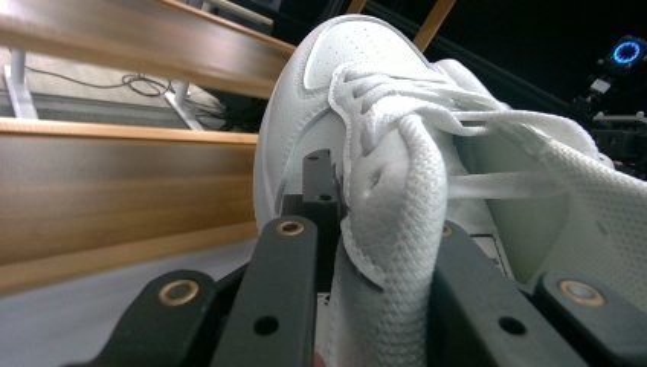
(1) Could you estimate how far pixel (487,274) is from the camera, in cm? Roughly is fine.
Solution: Its depth is about 6 cm.
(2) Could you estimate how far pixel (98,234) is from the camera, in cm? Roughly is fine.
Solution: Its depth is about 31 cm.
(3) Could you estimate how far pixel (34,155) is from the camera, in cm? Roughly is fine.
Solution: Its depth is about 35 cm.
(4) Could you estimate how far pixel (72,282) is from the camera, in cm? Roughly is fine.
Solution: Its depth is about 26 cm.
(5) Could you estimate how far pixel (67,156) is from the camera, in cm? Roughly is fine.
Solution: Its depth is about 37 cm.
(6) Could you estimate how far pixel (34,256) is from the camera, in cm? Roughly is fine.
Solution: Its depth is about 26 cm.
